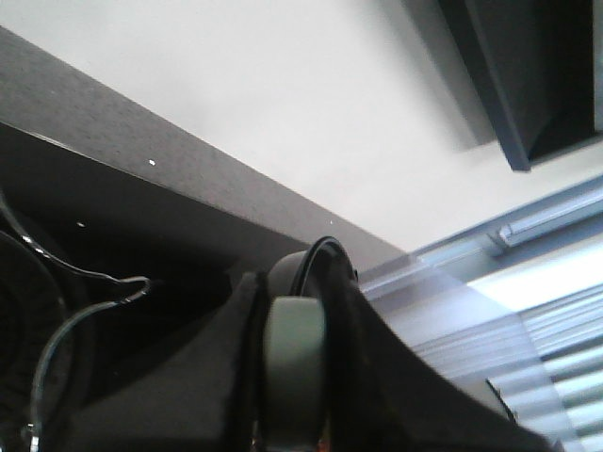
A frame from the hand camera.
Q1. camera to the surface at (321, 266) distance pls
Use inches. Return JSON.
A1. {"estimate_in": 6.1}

Q2. Distance of the surface at (350, 129) relative to the surface at (32, 78), in inches? Return JSON.
A2. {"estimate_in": 15.2}

Q3. Checking: how far is the surface at (32, 78) from my camera right now, in inches? Return JSON.
A3. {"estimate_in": 15.3}

Q4. Estimate the camera's range to the surface at (350, 129). Use inches. Return JSON.
A4. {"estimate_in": 25.3}

Q5. In three-dimensional space, how far apart are the surface at (321, 266) and the surface at (583, 86), in inches? Return JSON.
A5. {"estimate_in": 24.6}

Q6. camera to the surface at (326, 409) distance pls
Use inches. Return JSON.
A6. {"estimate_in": 3.5}

Q7. Tell me: the surface at (489, 136) or the surface at (583, 86), which is nearer the camera? Return JSON.
A7. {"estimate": "surface at (583, 86)"}

